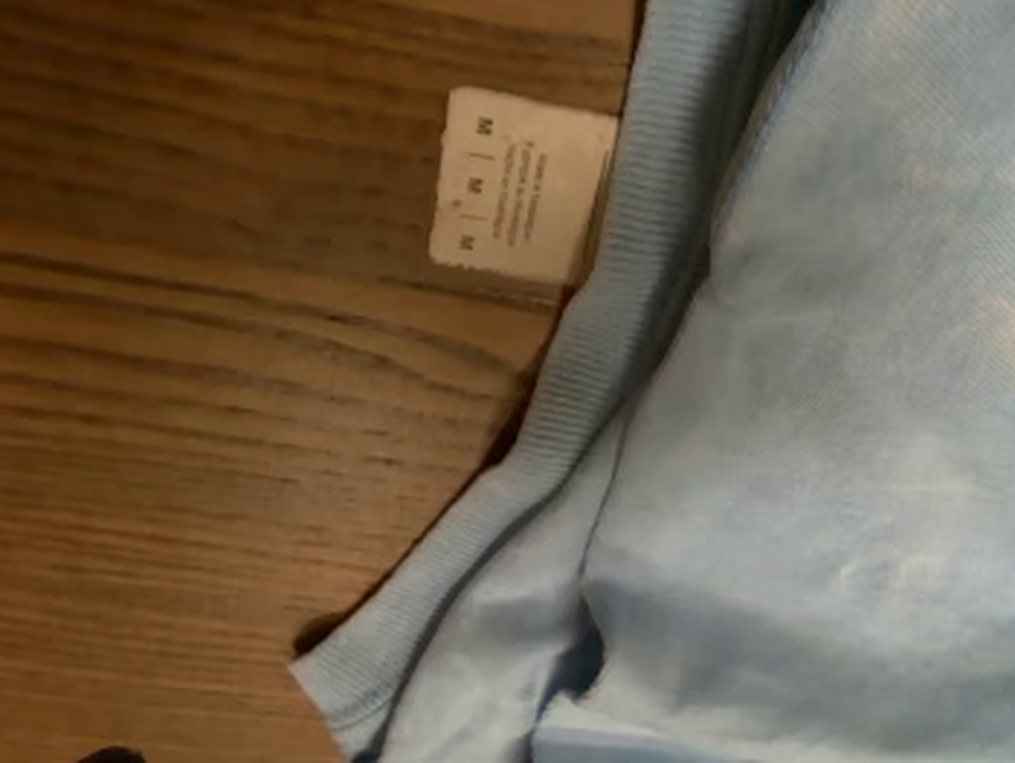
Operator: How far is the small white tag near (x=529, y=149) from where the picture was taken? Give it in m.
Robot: approximately 0.137 m
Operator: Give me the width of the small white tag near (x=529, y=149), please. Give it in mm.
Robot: approximately 23 mm
